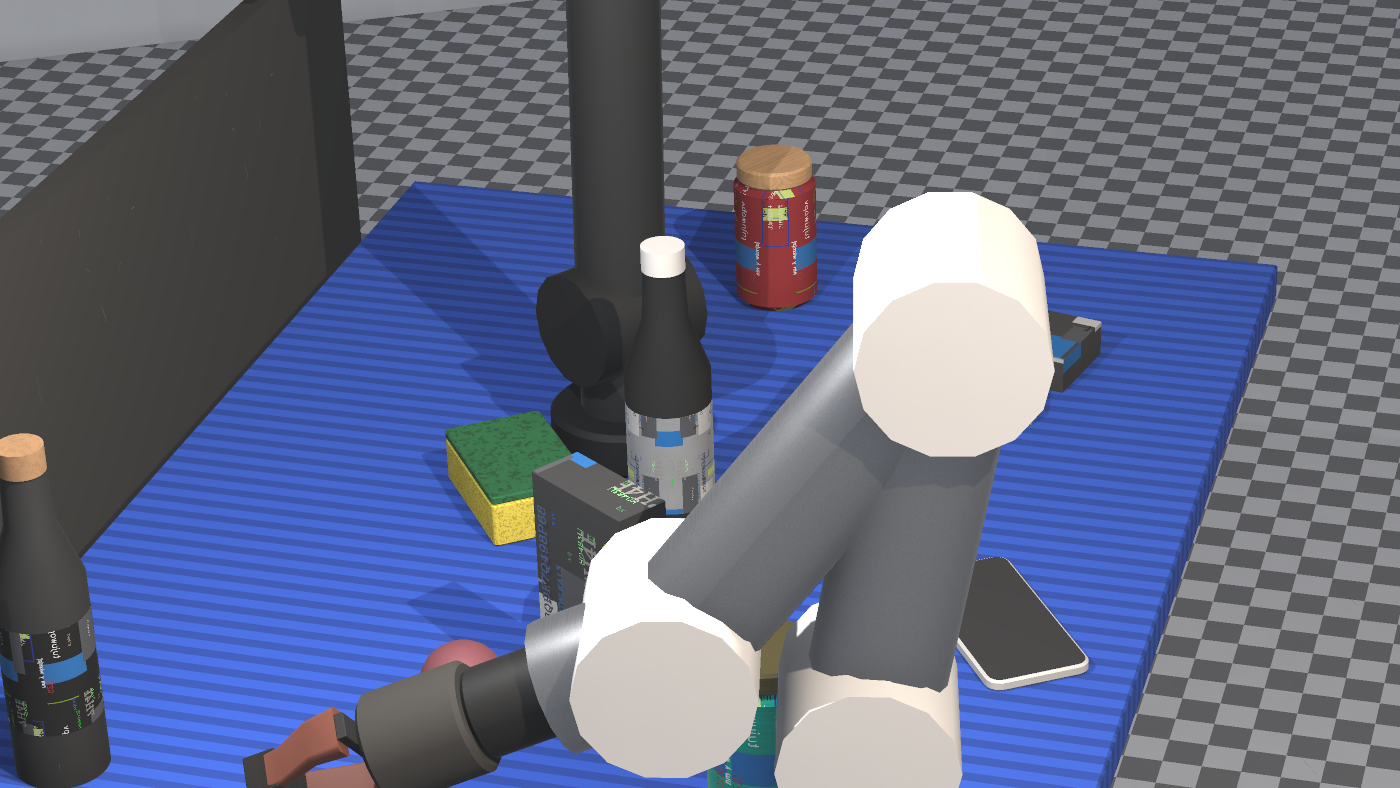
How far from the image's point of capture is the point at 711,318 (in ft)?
8.89

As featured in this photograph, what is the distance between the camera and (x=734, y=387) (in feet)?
8.55

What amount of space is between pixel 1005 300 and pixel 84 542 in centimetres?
103.4

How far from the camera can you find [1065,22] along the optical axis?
5744 mm

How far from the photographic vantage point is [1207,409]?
2551 millimetres

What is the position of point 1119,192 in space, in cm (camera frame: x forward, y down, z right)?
(513.5, -30.3, 63.0)

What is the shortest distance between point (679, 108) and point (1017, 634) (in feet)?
10.74

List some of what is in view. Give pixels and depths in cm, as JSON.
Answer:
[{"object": "bottle", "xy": [46, 632], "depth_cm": 210.1}, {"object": "phone", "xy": [1013, 631], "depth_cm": 226.9}]

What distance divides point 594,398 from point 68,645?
1.680 feet

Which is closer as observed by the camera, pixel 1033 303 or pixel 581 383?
pixel 1033 303

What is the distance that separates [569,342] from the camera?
2463mm

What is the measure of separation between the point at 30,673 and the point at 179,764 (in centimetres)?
12.0

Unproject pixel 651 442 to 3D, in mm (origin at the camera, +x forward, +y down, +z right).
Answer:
(2333, 33, -33)

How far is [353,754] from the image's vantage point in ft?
7.15

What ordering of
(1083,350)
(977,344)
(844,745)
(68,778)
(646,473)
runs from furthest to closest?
(1083,350)
(646,473)
(68,778)
(844,745)
(977,344)

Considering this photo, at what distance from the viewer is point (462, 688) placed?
191.0 centimetres

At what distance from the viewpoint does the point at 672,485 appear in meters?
2.35
